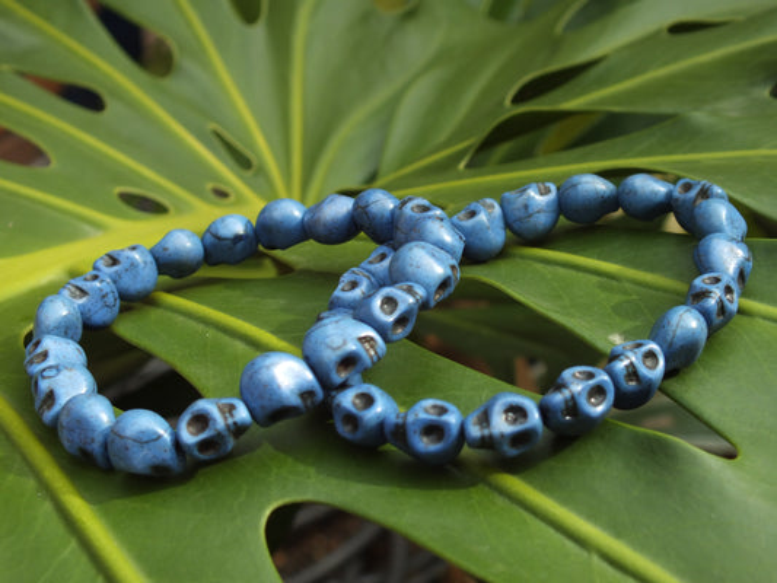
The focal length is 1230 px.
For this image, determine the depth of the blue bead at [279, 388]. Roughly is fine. ~6 inches
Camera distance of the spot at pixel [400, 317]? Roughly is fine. ~7 inches
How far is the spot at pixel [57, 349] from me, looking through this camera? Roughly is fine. ~7 inches
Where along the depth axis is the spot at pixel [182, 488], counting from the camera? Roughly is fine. ~6 inches
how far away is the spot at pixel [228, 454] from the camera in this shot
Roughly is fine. ~7 inches
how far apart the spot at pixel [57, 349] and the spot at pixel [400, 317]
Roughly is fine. ~2 inches
